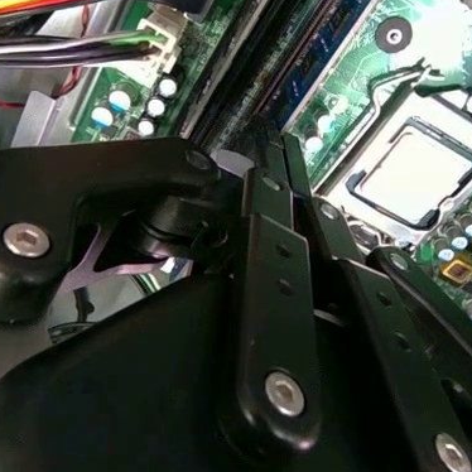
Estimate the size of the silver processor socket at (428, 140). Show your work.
Real span ≈ 6.1 cm
Endpoints: (370, 226), (462, 91)
Span in pixels = √((462 - 370)² + (226 - 91)²) = 163 px
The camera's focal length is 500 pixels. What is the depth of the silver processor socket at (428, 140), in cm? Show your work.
Distance from the camera = focal length · real span / span in pixels = 500 · 6.1 / 163 = 18.7 cm
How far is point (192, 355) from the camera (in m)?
0.074
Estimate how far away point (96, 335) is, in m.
0.070
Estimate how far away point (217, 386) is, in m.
0.070
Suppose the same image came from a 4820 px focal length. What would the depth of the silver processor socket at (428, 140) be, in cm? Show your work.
Distance from the camera = focal length · real span / span in pixels = 4820 · 6.1 / 163 = 180.4 cm
